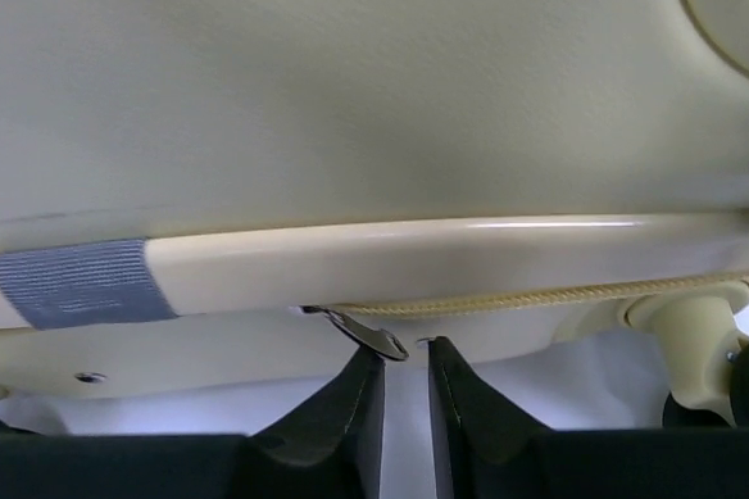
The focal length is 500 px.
If the grey fabric strip were moved to the other side of the luggage, which way would it travel in the picture, right or left?
(A) left
(B) right

B

Panning a tight window horizontally from the grey fabric strip toward the luggage: is that a pan to the right or left?
(A) right
(B) left

A

